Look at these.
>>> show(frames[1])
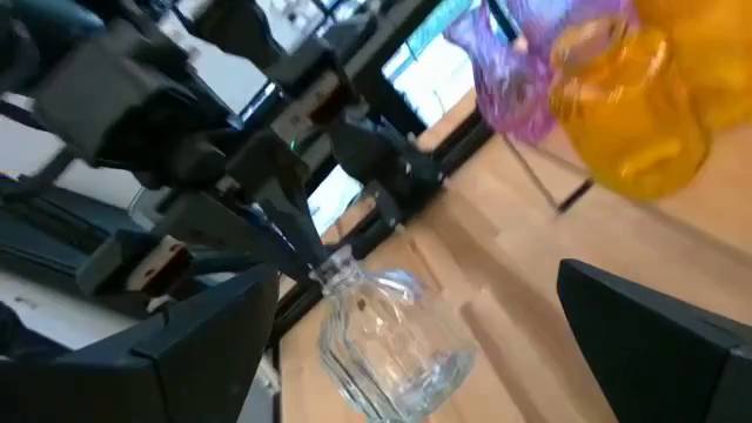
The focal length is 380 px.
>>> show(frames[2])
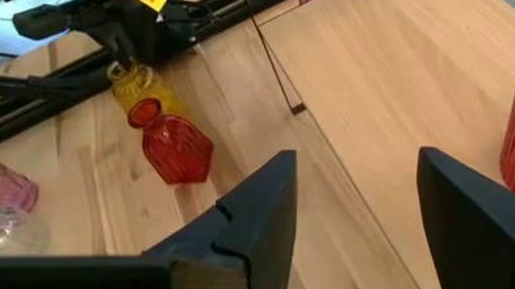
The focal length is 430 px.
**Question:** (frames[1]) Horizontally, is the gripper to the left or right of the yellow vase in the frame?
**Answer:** left

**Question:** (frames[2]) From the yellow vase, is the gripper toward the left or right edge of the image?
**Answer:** right

